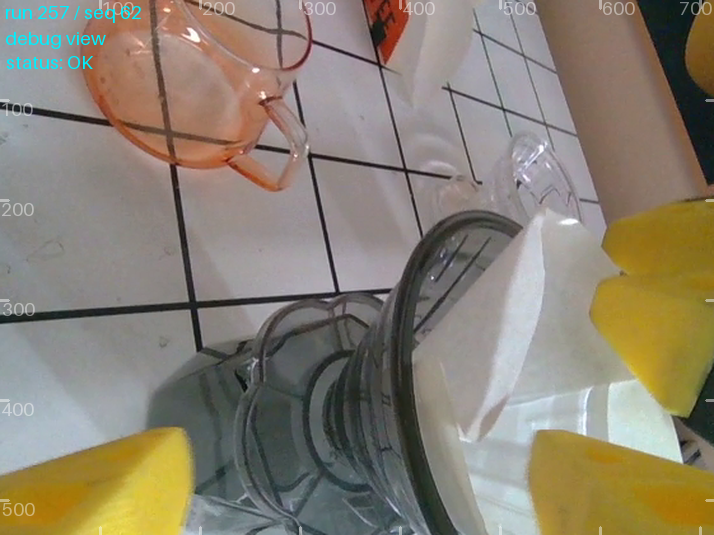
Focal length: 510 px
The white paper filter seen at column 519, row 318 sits 4.2 inches from the camera.
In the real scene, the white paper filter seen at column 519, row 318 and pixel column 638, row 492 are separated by 1.7 inches, point to point.
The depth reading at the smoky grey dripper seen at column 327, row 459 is 6.5 inches.
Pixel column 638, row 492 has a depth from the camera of 2.7 inches.
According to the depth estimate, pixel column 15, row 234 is 8.5 inches from the camera.
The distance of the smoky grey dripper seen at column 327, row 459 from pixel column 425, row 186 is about 11.9 inches.
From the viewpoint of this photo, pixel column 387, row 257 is 14.6 inches away.
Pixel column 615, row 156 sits 28.4 inches from the camera.
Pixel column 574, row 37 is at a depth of 30.2 inches.
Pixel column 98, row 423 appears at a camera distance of 8.5 inches.
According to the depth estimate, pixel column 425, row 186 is 16.9 inches from the camera.
